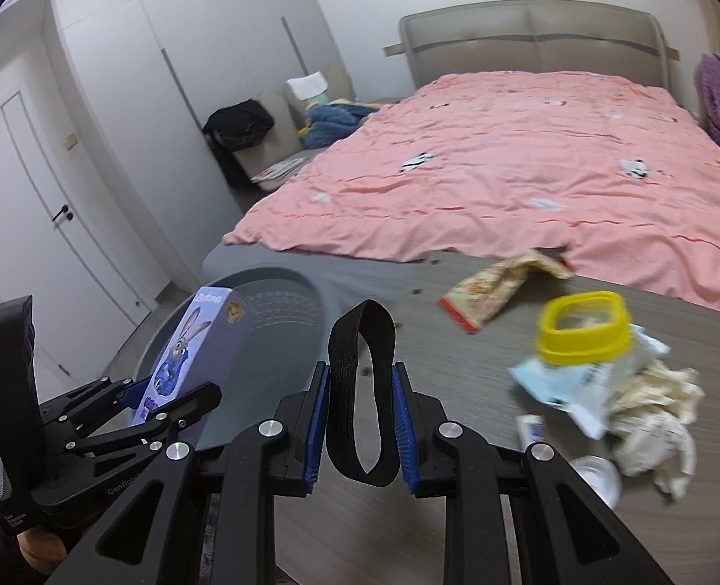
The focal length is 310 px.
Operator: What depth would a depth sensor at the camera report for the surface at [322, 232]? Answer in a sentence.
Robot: From the look of it, the surface at [322, 232] is 26.0 inches from the camera.
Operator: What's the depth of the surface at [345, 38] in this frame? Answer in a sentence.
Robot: The picture puts the surface at [345, 38] at a depth of 77.3 inches.
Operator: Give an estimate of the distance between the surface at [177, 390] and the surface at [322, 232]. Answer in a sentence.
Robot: A straight line from the surface at [177, 390] to the surface at [322, 232] would be 21.2 inches long.
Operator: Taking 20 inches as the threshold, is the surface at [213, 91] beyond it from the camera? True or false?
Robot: True
